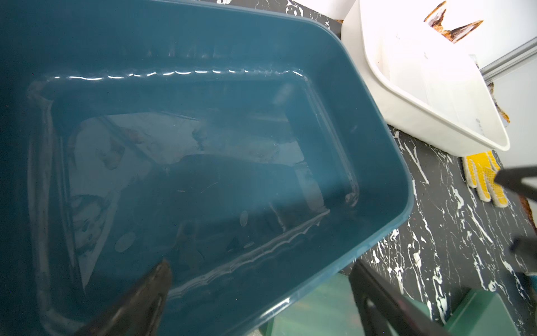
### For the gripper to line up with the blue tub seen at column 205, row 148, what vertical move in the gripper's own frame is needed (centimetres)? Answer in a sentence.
Viewed through the wrist-mounted camera, the blue tub is displaced vertically from the gripper's boresight by 1.0 cm up.

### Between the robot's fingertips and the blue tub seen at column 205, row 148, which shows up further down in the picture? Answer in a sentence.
The robot's fingertips are further down in the picture.

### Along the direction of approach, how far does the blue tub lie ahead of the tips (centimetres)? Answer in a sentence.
The gripper's remaining advance to be level with the blue tub is 12.5 cm.

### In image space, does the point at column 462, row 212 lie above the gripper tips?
Yes.

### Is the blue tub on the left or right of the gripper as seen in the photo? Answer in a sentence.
The lateral correction needed for the blue tub is to the left.

